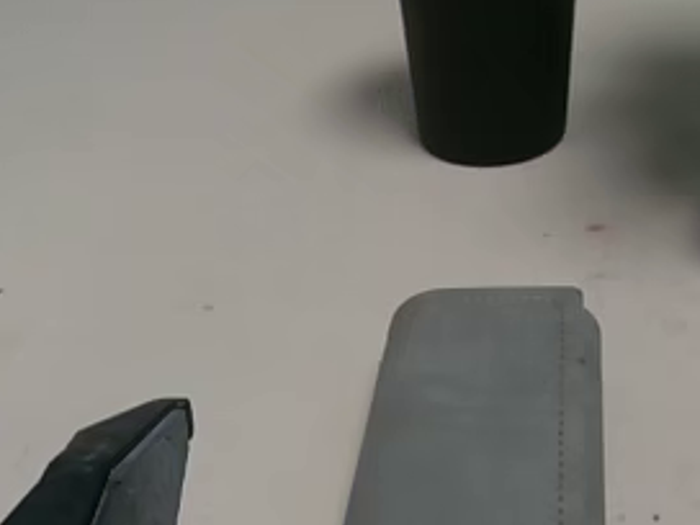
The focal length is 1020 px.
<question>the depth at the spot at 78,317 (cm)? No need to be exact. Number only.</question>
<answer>34</answer>
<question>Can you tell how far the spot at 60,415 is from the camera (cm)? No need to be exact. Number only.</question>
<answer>30</answer>
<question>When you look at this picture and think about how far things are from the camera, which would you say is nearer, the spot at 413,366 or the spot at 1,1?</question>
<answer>spot at 413,366</answer>
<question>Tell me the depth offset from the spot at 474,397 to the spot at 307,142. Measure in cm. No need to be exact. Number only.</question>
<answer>19</answer>
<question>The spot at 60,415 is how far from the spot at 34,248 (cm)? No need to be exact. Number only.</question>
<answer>10</answer>
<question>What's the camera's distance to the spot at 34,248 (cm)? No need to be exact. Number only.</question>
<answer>38</answer>
